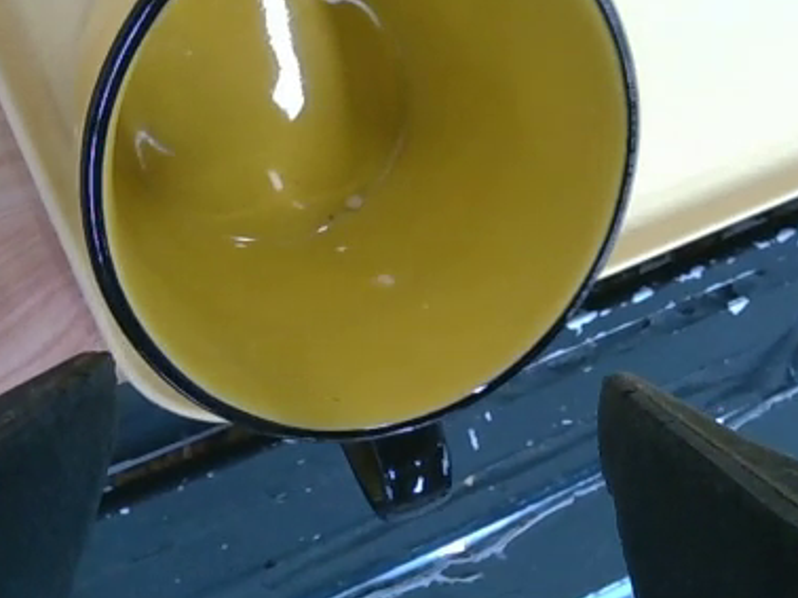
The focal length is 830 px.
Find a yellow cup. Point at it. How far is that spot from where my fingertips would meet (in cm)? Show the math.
Where the fingertips would meet: pixel (353, 385), depth ~ 14.9 cm
Yellow cup: pixel (359, 136), depth ~ 19.9 cm
Ahead = object depth - fingertip depth = 19.9 - 14.9 = 5.0 cm
Right of the fingertips ~ 0.1 cm
Down from the fingertips ~ -5.4 cm
Total distance = sqrt(ahead**2 + right**2 + down**2) = sqrt(5.0**2 + 0.1**2 + (-5.4)**2) = 7.4 cm
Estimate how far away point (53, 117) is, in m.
0.182
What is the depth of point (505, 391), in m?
0.261
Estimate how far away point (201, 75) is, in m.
0.183
